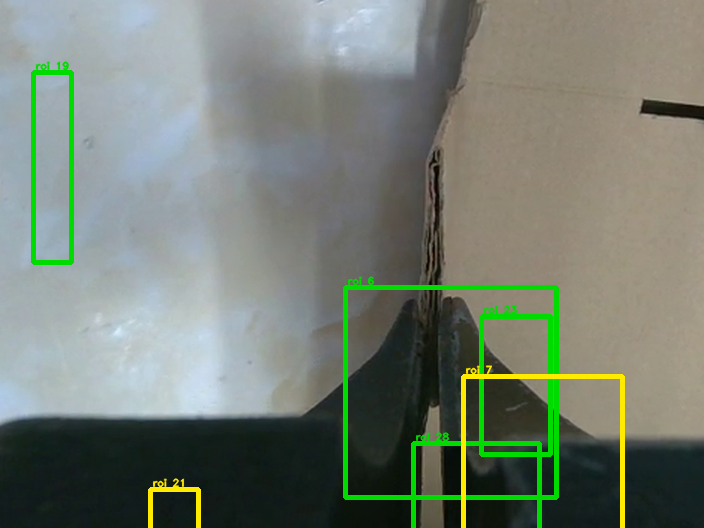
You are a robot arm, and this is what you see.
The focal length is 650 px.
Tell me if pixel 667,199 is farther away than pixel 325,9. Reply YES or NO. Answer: YES
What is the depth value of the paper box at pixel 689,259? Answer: 0.214 m
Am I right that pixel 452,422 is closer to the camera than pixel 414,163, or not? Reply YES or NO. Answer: YES
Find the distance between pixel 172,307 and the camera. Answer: 0.174 m
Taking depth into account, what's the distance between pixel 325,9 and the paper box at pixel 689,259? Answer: 0.150 m
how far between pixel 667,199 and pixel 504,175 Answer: 0.061 m
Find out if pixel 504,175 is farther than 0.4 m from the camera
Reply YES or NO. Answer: NO
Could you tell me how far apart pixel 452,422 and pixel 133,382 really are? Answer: 0.119 m
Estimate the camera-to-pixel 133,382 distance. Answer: 0.178 m
